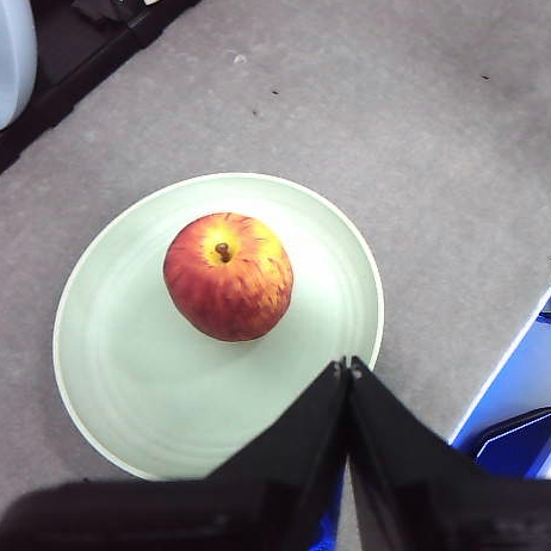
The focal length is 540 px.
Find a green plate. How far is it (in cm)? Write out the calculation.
Pixel: (166, 398)
Edges: (67, 407), (350, 220)
Size in pixels = √((350 - 67)² + (407 - 220)²) = 339 px
Real size ≈ 20.3 cm
Depth = focal length · real size / size in pixels = 540 · 20.3 / 339 = 32.3 cm
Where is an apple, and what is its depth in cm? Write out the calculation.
Pixel: (227, 270)
Edges: (183, 228), (277, 322)
Size in pixels = √((277 - 183)² + (322 - 228)²) = 133 px
Real size ≈ 7.6 cm
Depth = focal length · real size / size in pixels = 540 · 7.6 / 133 = 30.9 cm
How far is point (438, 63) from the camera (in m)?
0.432
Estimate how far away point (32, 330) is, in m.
0.365
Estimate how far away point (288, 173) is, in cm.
39.9
